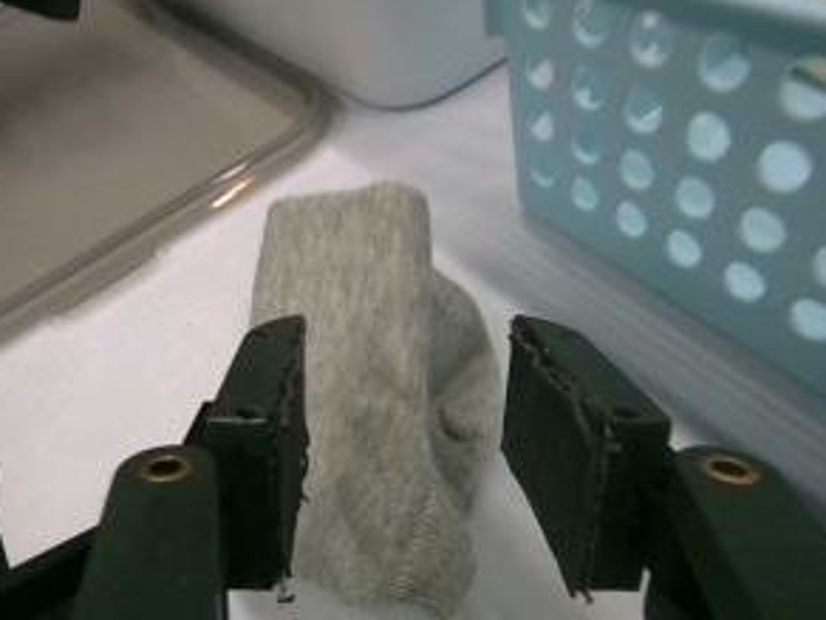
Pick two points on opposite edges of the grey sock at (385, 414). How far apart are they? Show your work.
True size ~ 8.2 cm
Edge pixels: (347, 190), (419, 606)
Size in pixels = sqrt((419 - 347)**2 + (606 - 190)**2) = 422 px
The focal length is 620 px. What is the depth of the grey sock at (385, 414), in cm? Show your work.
Distance = focal length * true size / size in pixels = 620 * 8.2 / 422 = 12.0 cm
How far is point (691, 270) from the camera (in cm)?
14.3
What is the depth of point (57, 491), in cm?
16.5
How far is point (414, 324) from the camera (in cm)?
11.8
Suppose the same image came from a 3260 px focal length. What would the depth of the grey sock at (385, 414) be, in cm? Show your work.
Distance = focal length * true size / size in pixels = 3260 * 8.2 / 422 = 63.3 cm
